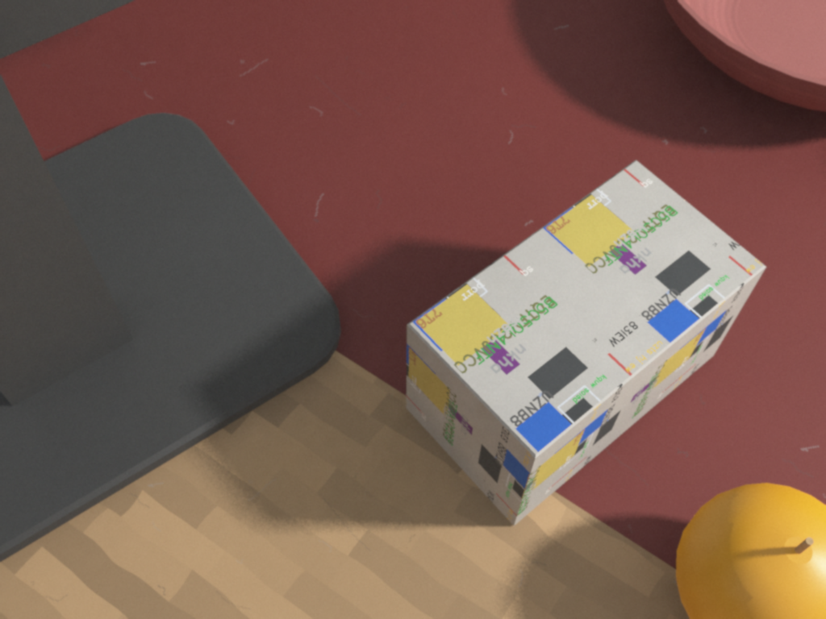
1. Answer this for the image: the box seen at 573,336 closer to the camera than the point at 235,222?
Yes
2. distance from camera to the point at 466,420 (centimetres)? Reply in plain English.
35.2 cm or so.
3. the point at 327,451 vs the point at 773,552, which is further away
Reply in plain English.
My answer is the point at 327,451.
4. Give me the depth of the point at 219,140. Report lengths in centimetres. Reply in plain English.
Depth: 48.3 cm.
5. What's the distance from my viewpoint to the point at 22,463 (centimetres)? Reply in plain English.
It's 38.2 cm away.
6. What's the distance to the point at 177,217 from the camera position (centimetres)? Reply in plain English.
That's 44.5 cm.
